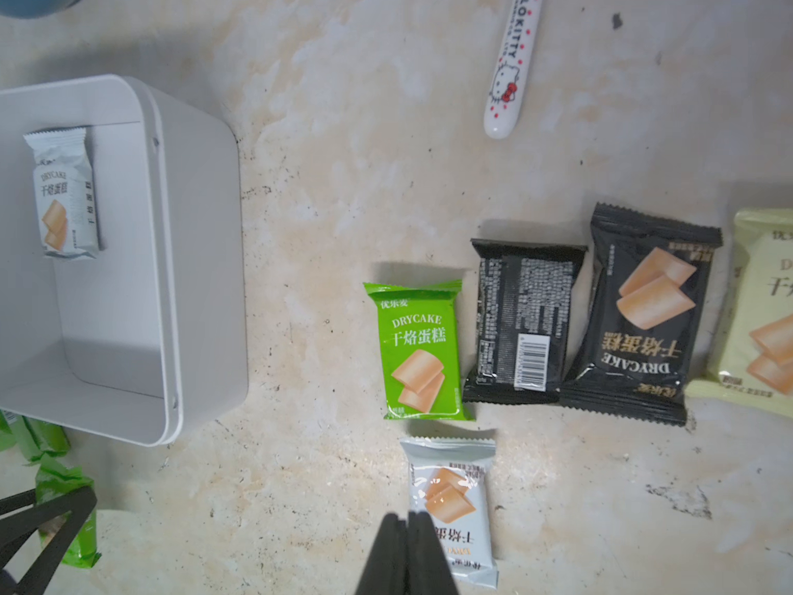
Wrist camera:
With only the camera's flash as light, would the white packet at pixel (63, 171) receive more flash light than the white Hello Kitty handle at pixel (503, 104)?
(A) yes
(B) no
B
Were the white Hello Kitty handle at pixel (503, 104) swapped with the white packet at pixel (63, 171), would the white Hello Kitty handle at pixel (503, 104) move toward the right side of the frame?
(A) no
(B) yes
A
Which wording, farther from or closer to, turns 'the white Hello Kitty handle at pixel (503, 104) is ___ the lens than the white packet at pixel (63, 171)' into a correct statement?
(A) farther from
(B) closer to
B
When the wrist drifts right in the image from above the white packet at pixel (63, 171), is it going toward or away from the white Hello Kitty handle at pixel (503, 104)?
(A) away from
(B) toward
B
